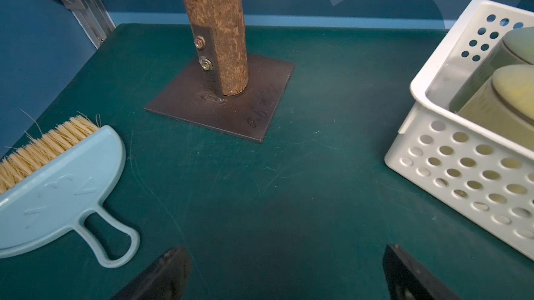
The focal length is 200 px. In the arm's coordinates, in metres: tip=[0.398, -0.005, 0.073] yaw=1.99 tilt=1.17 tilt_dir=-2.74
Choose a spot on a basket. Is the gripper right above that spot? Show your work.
Basket: pixel (472, 176)
Going straight down, the gripper lands at: (283, 272)
Gap right in the image ≈ 0.136 m
Gap up in the image ≈ 0.050 m
Image right, in the arm's axes = (cos(yaw), sin(yaw)) = (cos(1.99), sin(1.99)) = (-0.407, 0.913)
Image up, in the arm's axes = (-sin(yaw), cos(yaw)) = (-0.913, -0.407)
Move = gap right × image right + gap up × image up = 0.136 × (-0.407, 0.913) + 0.050 × (-0.913, -0.407) = (-0.101, 0.104) m
Target = tip + move = (0.398, -0.005) + (-0.101, 0.104) = (0.297, 0.099) m
Distance to move = √((-0.101)² + 0.104²) = 0.145 m
Lined up (within 0.02 m)? 0.145 ≥ 0.02, so no
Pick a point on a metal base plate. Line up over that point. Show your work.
Metal base plate: pixel (220, 100)
Going straight down, the gripper lands at: (283, 272)
Gap right in the image ≈ -0.075 m
Gap up in the image ≈ 0.157 m
Image right, in the arm's axes = (cos(yaw), sin(yaw)) = (cos(1.99), sin(1.99)) = (-0.407, 0.913)
Image up, in the arm's axes = (-sin(yaw), cos(yaw)) = (-0.913, -0.407)
Move = gap right × image right + gap up × image up = -0.075 × (-0.407, 0.913) + 0.157 × (-0.913, -0.407) = (-0.113, -0.132) m
Target = tip + move = (0.398, -0.005) + (-0.113, -0.132) = (0.285, -0.137) m
Distance to move = √((-0.113)² + (-0.132)²) = 0.174 m
Lined up before moving (within 0.02 m)? 0.174 ≥ 0.02, so no
